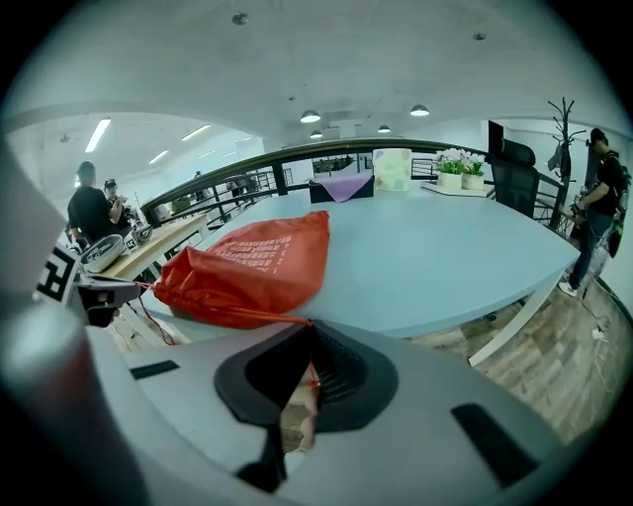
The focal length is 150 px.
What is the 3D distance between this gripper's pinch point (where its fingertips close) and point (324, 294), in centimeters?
6.7

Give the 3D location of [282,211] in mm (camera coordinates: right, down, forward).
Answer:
(-116, -128, 511)

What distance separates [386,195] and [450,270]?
457mm

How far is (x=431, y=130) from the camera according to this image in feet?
10.963

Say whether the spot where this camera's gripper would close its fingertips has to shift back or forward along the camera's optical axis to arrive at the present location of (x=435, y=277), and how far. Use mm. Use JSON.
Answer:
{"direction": "forward", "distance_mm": 56}

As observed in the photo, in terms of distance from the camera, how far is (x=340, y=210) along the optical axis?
43.4 cm

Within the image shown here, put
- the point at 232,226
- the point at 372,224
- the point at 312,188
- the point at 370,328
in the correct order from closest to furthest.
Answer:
1. the point at 370,328
2. the point at 372,224
3. the point at 232,226
4. the point at 312,188

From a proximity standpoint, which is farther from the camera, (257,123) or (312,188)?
(257,123)

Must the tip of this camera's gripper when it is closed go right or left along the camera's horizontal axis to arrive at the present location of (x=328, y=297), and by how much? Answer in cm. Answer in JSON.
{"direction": "right", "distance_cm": 2.2}

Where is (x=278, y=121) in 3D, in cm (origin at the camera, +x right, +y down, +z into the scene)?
(-127.3, -439.7, 414.2)

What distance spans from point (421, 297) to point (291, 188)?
3.034 feet

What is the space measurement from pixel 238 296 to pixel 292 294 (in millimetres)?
56

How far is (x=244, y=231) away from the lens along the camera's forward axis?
28.1 cm

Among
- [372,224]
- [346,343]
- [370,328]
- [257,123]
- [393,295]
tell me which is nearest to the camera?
[346,343]

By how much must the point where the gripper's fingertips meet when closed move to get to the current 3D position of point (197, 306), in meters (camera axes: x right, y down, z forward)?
(-0.121, 0.011, 0.024)

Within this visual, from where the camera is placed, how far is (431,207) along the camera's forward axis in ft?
1.277

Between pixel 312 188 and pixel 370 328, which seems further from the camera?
pixel 312 188

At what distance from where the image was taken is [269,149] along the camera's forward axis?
187.02 inches

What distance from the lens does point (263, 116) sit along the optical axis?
3.220m

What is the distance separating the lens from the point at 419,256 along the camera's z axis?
20.5cm

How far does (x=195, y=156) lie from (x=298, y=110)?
3.930m

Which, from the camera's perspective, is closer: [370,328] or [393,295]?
[370,328]

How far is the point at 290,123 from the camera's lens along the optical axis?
4.416m

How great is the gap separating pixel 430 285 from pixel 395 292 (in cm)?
5.0

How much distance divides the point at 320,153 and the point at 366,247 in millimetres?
762

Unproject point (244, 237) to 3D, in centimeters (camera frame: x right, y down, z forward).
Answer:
(-13.2, -2.0, 26.3)

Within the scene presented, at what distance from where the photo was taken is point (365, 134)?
513.4 centimetres
